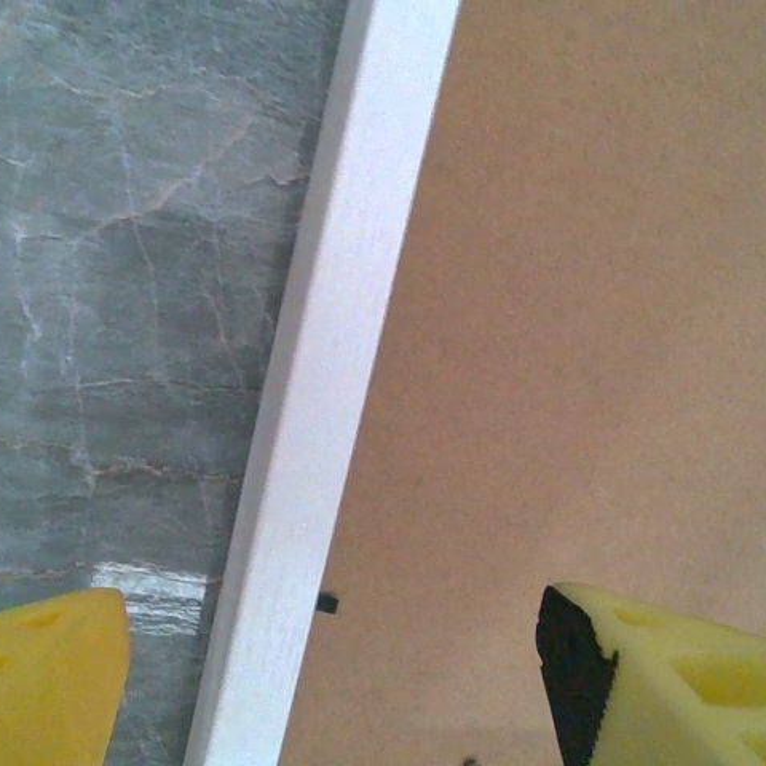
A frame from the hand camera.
(1) Determine whether the white strip is positioned to the right of the gripper in the frame. Yes or no?
Solution: Yes.
(2) Teleop check — nudging the hand 4 centimeters forward, would it still be short of the white strip? Yes or no?
Solution: Yes.
